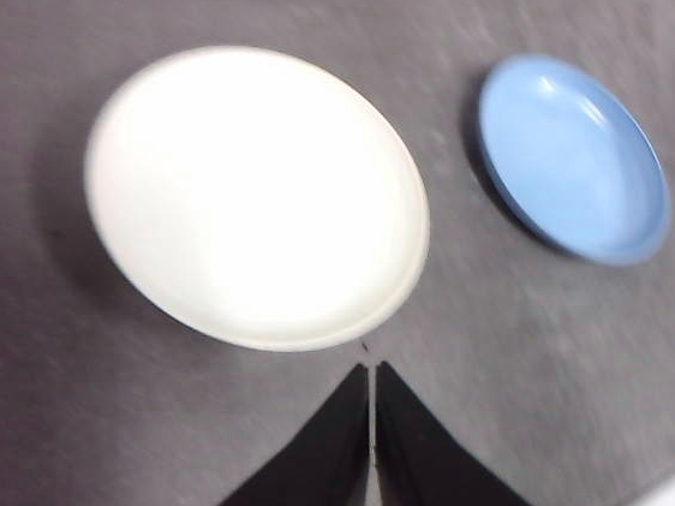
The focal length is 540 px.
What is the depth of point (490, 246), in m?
0.416
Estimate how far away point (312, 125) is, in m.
0.381
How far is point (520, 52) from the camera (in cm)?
53.3
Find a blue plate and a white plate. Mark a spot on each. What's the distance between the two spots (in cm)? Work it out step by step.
Blue plate: pixel (573, 166), depth ~ 49.4 cm
White plate: pixel (256, 196), depth ~ 34.5 cm
Gap across the image ~ 25.8 cm
Depth gap = 49.4 - 34.5 = 14.9 cm
Straight-line distance = sqrt(gap across the image**2 + depth gap**2) = sqrt(25.8**2 + 14.9**2) = 29.8 cm
